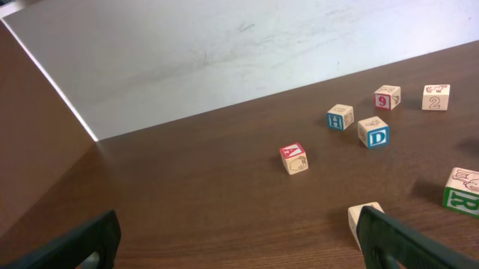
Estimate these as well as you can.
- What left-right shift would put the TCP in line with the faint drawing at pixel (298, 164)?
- Right: 8.2 cm
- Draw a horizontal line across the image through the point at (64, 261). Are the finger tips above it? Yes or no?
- Yes
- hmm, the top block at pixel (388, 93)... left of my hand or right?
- Right
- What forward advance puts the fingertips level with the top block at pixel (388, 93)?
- 32.0 cm
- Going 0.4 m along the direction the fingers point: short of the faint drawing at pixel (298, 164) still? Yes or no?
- No
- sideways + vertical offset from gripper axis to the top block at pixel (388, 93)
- Right: 24.5 cm; down: 4.1 cm
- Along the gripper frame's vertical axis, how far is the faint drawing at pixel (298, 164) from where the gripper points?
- Down: 11.7 cm
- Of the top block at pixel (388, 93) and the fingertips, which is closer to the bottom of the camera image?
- The fingertips
